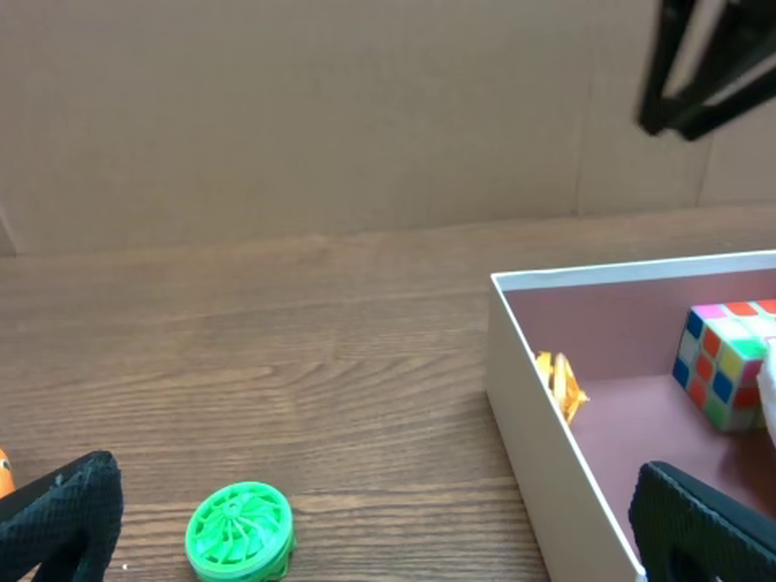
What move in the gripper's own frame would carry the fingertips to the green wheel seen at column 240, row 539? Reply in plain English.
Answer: Estimate: 66 millimeters to the left, 143 millimeters down and 101 millimeters forward.
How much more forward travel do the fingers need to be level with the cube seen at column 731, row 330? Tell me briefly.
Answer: 197 millimeters forward.
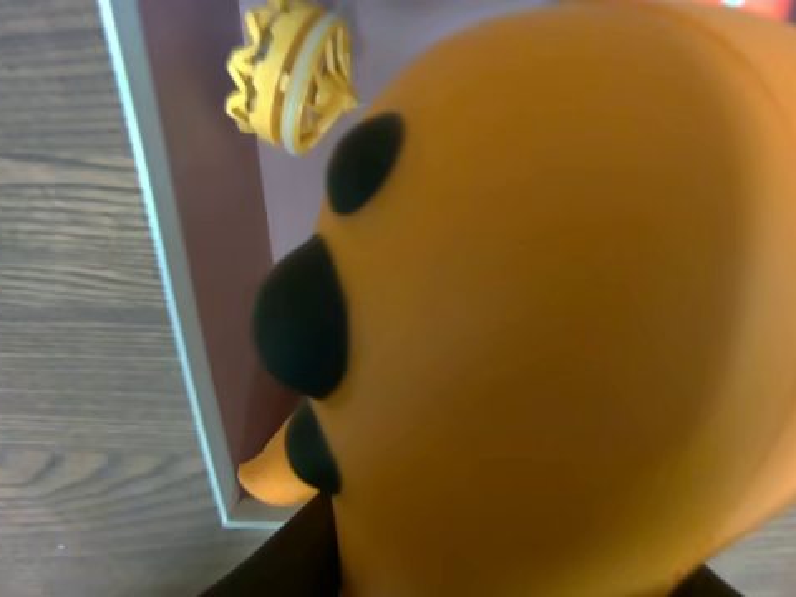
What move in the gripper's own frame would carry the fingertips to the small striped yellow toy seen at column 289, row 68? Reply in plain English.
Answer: Estimate: 60 millimeters to the left, 63 millimeters up and 115 millimeters forward.
